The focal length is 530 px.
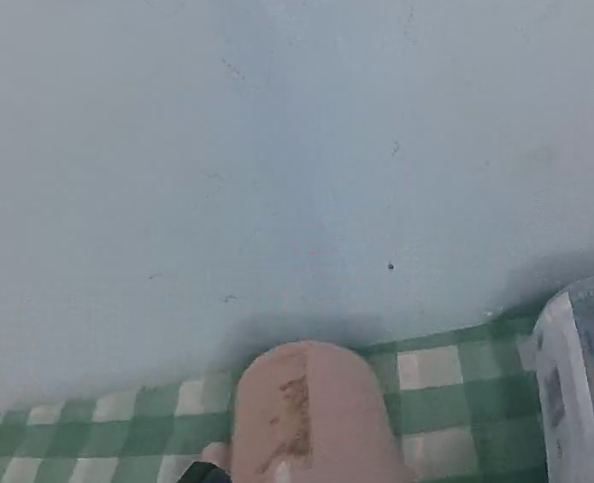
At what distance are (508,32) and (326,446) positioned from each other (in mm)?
194

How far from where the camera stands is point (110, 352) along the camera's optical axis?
337 millimetres

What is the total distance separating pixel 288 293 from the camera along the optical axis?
0.988 feet

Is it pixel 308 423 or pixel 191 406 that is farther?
pixel 191 406

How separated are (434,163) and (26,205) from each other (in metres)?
0.234

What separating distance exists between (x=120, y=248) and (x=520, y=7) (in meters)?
0.243

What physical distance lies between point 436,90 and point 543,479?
0.612 ft

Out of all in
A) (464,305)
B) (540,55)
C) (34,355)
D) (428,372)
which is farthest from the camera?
(34,355)

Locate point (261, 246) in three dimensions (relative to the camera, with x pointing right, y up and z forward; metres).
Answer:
(-0.020, -0.003, 0.288)

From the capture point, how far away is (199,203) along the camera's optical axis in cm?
27.7

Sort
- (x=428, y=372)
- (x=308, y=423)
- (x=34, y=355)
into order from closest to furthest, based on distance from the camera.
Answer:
(x=308, y=423) < (x=428, y=372) < (x=34, y=355)

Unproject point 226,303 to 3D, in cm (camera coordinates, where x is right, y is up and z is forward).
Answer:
(-4.2, -3.5, 30.8)

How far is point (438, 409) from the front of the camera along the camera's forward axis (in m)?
0.248

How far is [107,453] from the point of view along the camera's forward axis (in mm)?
289

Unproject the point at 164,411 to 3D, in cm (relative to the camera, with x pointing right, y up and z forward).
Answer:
(-8.5, -9.9, 30.5)

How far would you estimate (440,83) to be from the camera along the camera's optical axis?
9.20 inches

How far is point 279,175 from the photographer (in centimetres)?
26.6

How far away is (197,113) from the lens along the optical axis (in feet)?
0.829

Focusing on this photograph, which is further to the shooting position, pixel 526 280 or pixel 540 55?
pixel 526 280

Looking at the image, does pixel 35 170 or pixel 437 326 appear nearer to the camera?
pixel 35 170

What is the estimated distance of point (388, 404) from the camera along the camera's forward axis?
10.29 inches

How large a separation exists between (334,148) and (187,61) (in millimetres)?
85

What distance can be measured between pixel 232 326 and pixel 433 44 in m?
0.195
